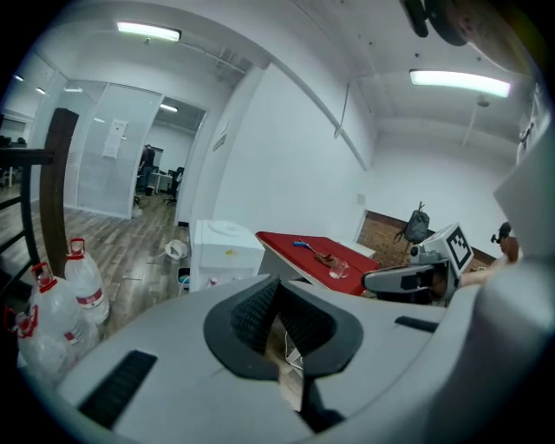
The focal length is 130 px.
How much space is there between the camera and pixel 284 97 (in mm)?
847

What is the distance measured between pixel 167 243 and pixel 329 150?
2.50 metres

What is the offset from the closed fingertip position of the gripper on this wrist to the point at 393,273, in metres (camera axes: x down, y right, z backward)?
(0.020, 0.148, -0.024)

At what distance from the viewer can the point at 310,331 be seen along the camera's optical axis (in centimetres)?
6.6

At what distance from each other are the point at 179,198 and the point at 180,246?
1129 mm

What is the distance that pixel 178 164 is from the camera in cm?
355.3

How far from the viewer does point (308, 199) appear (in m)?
1.34

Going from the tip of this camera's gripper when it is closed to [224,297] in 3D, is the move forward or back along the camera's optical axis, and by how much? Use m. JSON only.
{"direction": "back", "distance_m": 0.042}

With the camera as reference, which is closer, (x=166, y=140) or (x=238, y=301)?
(x=238, y=301)

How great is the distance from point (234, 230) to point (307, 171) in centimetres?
95.1

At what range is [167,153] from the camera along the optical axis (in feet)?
10.79

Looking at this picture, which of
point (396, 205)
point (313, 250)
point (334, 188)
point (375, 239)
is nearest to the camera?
point (313, 250)

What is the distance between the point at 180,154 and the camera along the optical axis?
3487 millimetres

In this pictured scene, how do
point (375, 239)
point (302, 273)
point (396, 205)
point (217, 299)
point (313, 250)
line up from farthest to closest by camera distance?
point (375, 239) > point (396, 205) > point (313, 250) > point (302, 273) > point (217, 299)

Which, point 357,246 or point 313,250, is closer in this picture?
point 313,250

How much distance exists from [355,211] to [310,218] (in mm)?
1374

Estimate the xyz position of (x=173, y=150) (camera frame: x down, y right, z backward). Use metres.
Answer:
(-2.226, -3.370, -3.329)

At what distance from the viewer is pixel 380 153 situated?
208.9cm

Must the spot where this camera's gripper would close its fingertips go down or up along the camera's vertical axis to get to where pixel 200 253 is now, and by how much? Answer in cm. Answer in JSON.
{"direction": "down", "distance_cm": 7.4}

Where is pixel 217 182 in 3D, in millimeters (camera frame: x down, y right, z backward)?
(-261, -428, -880)

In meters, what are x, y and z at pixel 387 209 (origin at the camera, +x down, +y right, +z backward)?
(-0.168, 1.989, -1.957)

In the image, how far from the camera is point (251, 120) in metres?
0.78

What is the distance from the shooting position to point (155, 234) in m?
1.64

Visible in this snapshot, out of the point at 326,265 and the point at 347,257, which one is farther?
the point at 347,257

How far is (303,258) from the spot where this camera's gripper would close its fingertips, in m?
0.75

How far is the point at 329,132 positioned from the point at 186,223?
2844 millimetres

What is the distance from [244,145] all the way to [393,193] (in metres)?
2.56
